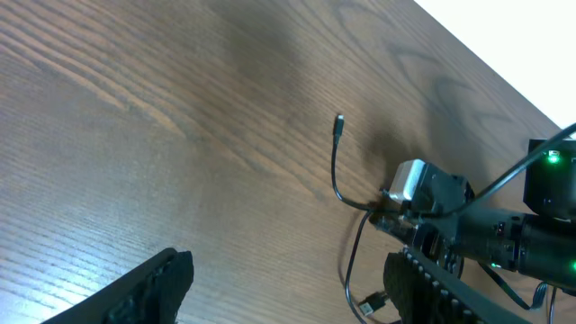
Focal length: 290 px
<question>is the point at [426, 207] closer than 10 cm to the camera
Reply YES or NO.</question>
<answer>NO</answer>
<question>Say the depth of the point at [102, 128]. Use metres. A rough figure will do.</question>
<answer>It's about 0.27 m away.</answer>
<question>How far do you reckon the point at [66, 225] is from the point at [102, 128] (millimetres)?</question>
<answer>About 92 mm.</answer>
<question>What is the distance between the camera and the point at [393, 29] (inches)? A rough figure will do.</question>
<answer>It's roughly 17 in from the lens.</answer>
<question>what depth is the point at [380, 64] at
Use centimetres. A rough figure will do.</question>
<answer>42 cm or so.</answer>
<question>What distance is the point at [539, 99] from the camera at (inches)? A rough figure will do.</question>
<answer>Estimated at 22 in.</answer>
